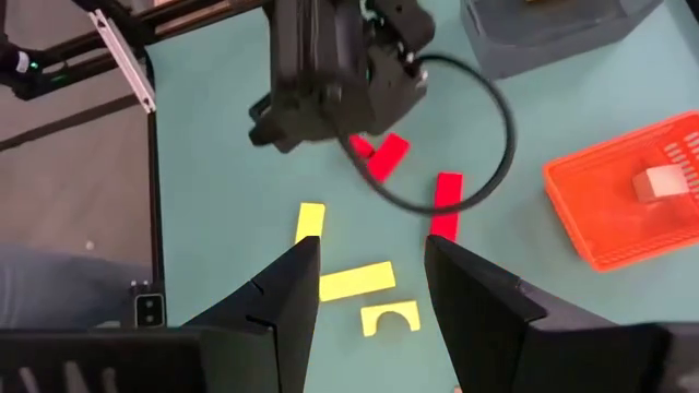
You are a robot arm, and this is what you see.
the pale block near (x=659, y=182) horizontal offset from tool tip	Right by 299mm
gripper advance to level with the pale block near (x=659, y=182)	235mm
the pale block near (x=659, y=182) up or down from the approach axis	Down
